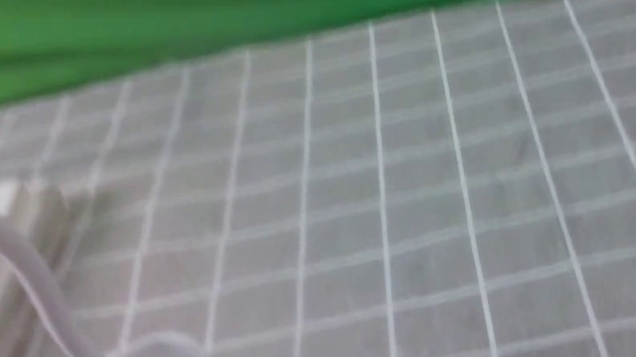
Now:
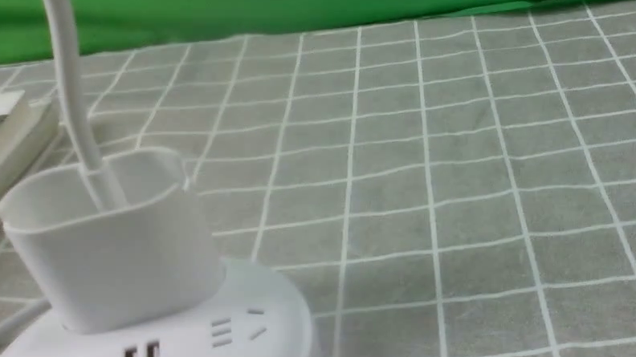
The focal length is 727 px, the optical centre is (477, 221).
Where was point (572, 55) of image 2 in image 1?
[618, 51]
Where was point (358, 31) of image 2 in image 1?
[370, 34]
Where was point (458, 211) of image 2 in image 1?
[514, 293]
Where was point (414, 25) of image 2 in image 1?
[432, 20]
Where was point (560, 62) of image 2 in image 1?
[606, 63]
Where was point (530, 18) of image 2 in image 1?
[564, 0]
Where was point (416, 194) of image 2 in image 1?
[463, 269]
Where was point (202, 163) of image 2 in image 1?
[225, 244]
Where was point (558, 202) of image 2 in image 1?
[626, 274]
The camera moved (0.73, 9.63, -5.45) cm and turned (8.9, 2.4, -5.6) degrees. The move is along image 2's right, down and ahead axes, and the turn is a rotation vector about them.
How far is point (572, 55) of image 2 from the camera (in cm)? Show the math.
In image 1: (618, 51)
Lens distortion: small
With the camera's turn undone = (618, 51) rotated by (-8.9, -2.4, 5.6) degrees = (594, 180)
Parallax in y = 180 − 55 = 125 px
Pixels from centre = 180 − 221 = -41 px
Depth = (focal length × move down − pixels from centre × move ahead) ÷ parallax = (727 × 9.63 − (-41) × (-5.45)) ÷ 125 = (7001.01 − 223.45) ÷ 125 = 6777.56 ÷ 125 = 54.2 cm
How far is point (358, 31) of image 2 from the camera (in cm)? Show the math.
In image 1: (370, 34)
Lens distortion: small
With the camera's turn undone = (370, 34) rotated by (-8.9, -2.4, 5.6) degrees = (355, 139)
Parallax in y = 139 − 31 = 108 px
Pixels from centre = 139 − 221 = -82 px
Depth = (focal length × move down − pixels from centre × move ahead) ÷ parallax = (727 × 9.63 − (-82) × (-5.45)) ÷ 108 = (7001.01 − 446.9) ÷ 108 = 6554.11 ÷ 108 = 60.7 cm
